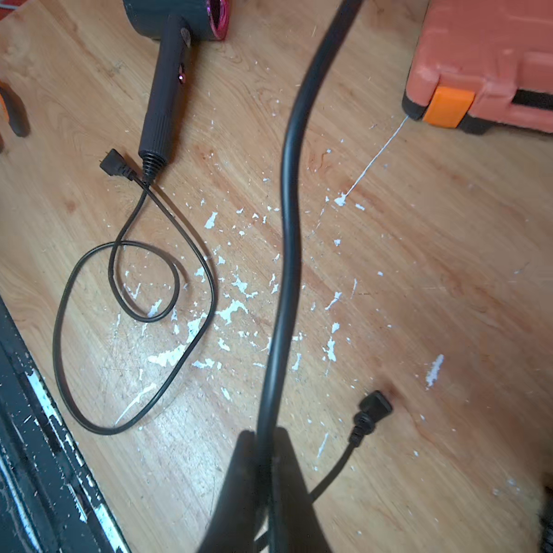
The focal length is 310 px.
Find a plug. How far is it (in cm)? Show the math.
Location: (376, 408)
Opposite edges: (351, 432), (385, 397)
Size in pixels = sqrt((385 - 351)^2 + (432 - 397)^2) = 49 px
Physical size ≈ 4.0 cm
Depth = focal length * physical size / size in pixels = 310 * 4.0 / 49 = 25.3 cm
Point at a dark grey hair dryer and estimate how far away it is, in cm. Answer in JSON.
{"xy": [176, 21], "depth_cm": 36.1}
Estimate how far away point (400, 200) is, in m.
0.318
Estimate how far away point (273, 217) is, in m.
0.332
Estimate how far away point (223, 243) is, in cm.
33.1
